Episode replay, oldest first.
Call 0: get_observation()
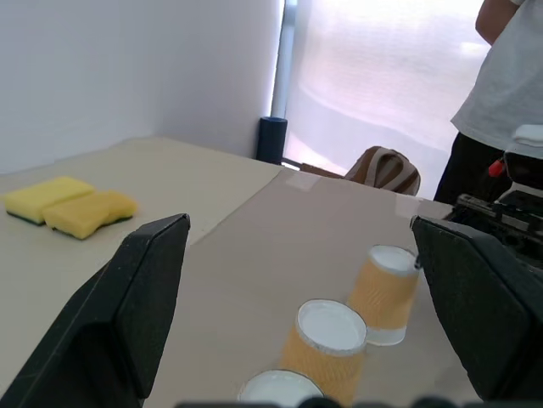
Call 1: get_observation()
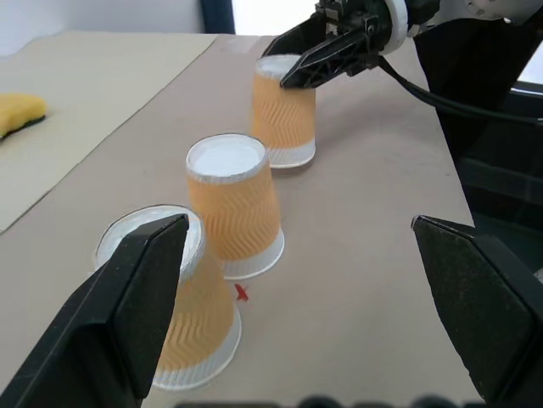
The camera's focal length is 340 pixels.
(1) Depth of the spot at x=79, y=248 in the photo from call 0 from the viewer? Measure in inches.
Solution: 17.2
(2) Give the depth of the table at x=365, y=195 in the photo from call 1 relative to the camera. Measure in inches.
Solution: 12.5
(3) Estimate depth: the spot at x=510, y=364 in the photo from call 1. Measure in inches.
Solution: 2.5
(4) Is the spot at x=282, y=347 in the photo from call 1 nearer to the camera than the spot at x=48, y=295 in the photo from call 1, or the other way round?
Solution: spot at x=282, y=347 in the photo from call 1
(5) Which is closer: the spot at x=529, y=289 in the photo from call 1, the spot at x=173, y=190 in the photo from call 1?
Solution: spot at x=529, y=289 in the photo from call 1
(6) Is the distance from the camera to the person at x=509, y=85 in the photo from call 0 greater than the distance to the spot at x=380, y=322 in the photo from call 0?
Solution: yes
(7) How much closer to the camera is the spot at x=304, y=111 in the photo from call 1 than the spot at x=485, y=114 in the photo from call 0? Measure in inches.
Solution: 21.6
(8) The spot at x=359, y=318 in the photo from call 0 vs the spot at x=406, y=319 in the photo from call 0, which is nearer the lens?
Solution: spot at x=359, y=318 in the photo from call 0
